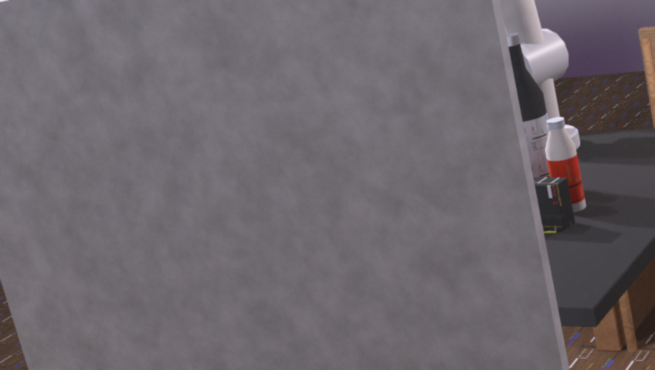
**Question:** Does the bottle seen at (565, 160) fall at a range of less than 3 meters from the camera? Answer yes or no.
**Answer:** Yes.

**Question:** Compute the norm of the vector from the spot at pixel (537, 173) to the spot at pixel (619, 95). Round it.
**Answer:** Approx. 4.3 meters.

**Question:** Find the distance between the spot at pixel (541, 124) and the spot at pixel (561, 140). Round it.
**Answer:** Approx. 0.1 meters.

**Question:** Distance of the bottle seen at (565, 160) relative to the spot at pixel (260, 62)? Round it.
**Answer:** Approx. 0.7 meters.

